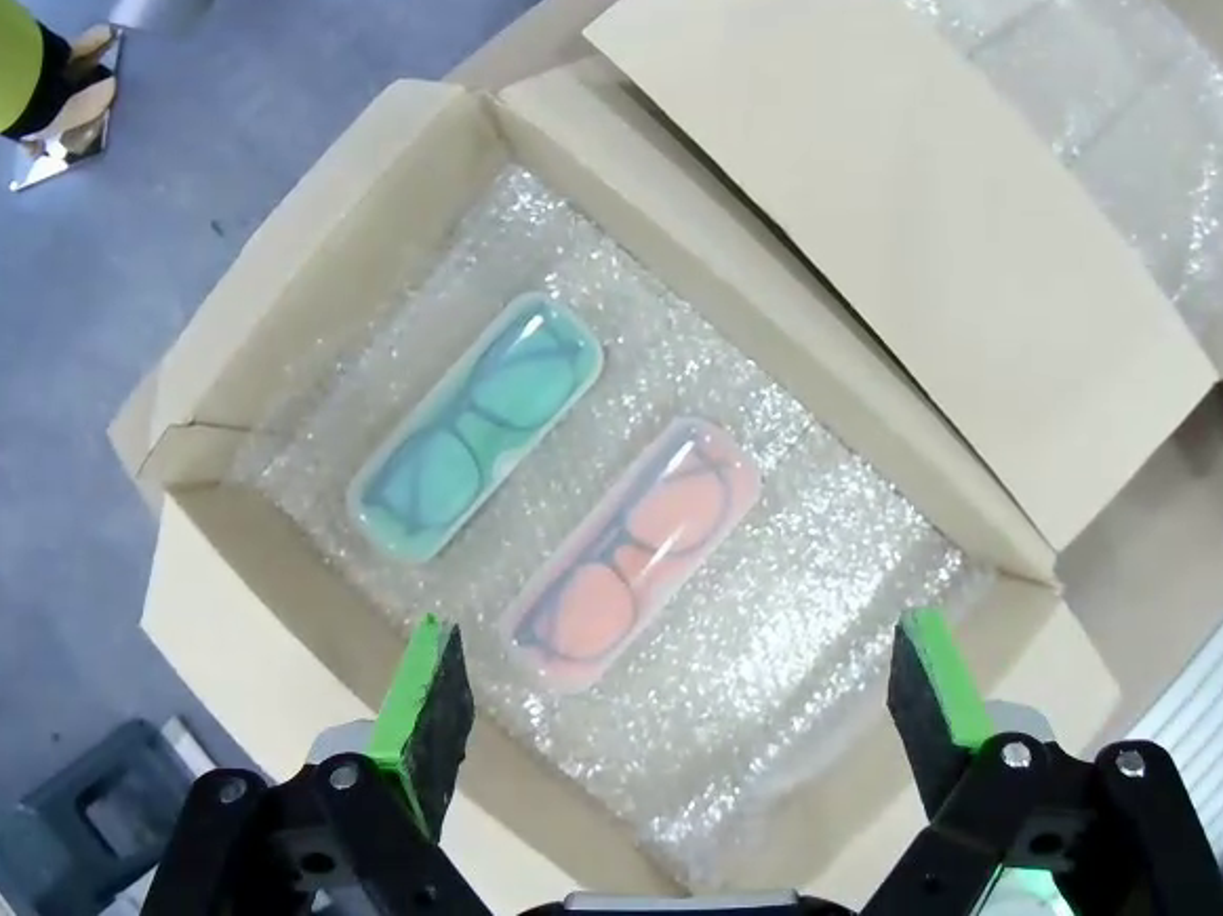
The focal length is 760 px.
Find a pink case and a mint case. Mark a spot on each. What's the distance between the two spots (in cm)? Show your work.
Pink case: at (632, 556), depth ≈ 41.4 cm
Mint case: at (478, 430), depth ≈ 41.7 cm
Offset across the image ≈ 11.0 cm
Depth offset = 41.7 − 41.4 = 0.3 cm
Straight-line distance = √(offset across the image² + depth offset²) = √(11.0² + 0.3²) = 11.0 cm
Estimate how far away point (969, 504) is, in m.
0.385
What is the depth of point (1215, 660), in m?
0.548
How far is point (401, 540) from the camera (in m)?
0.415
